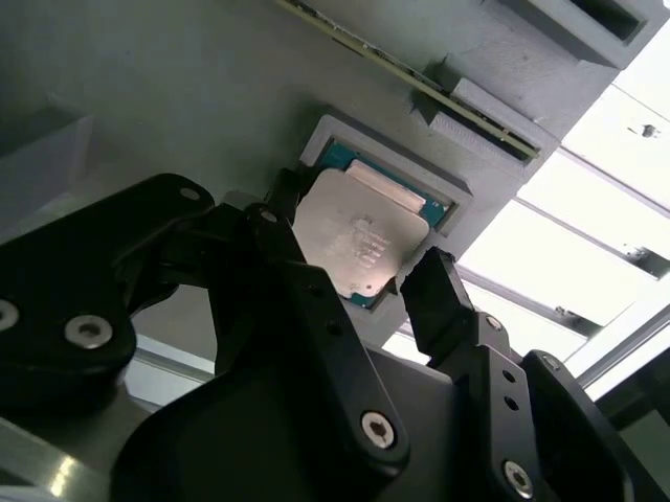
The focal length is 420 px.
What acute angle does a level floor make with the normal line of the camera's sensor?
57 degrees.
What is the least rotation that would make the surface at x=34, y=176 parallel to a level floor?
87 degrees.
